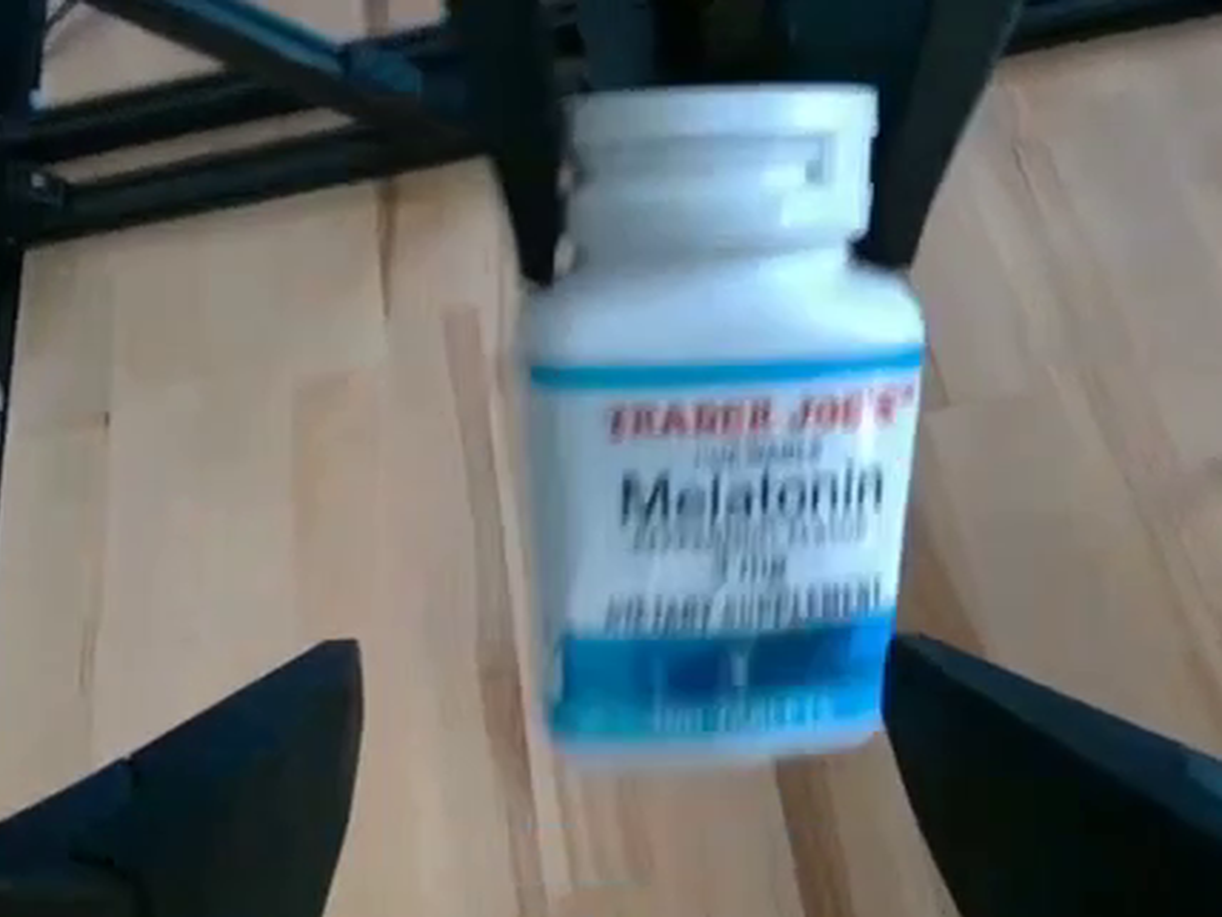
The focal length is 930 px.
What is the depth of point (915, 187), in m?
0.10
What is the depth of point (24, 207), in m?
0.44
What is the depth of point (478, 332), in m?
0.41
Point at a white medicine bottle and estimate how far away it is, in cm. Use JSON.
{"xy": [718, 341], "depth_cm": 9.7}
